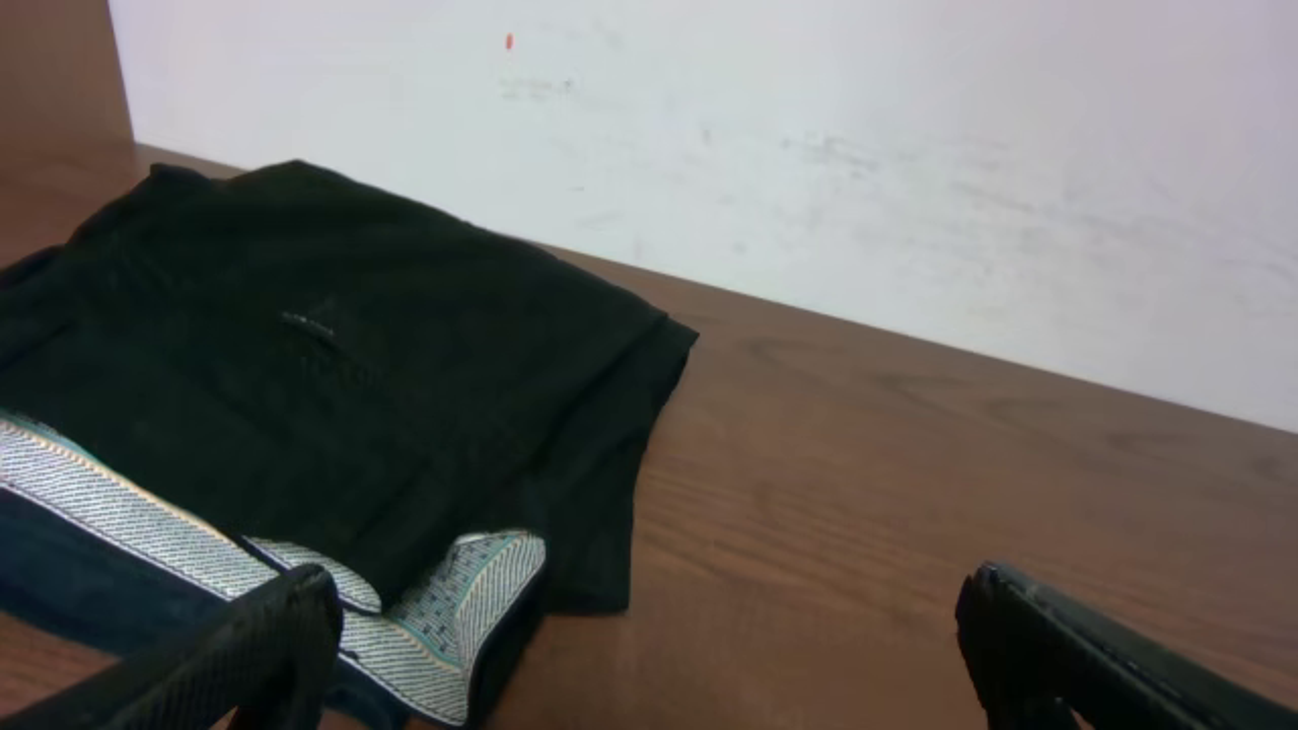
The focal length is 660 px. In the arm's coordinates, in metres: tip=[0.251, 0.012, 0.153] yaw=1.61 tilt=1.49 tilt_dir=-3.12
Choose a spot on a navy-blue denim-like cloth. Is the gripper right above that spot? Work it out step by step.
Navy-blue denim-like cloth: at (84, 589)
Where the gripper would land: below the picture
Gap right in the picture ~ -0.172 m
Gap up in the picture ~ 0.092 m
Picture right, in the arm's axes = (cos(yaw), sin(yaw)) = (cos(1.61), sin(1.61)) = (-0.039, 0.999)
Picture up, in the arm's axes = (-sin(yaw), cos(yaw)) = (-0.999, -0.039)
Move = gap right * picture right + gap up * picture up = -0.172 * (-0.039, 0.999) + 0.092 * (-0.999, -0.039) = (-0.085, -0.175) m
Goal = tip + move = (0.251, 0.012) + (-0.085, -0.175) = (0.166, -0.163) m
Distance to move = sqrt((-0.085)**2 + (-0.175)**2) = 0.195 m
Lined up (within 0.02 m)? 0.195 >= 0.02, so no
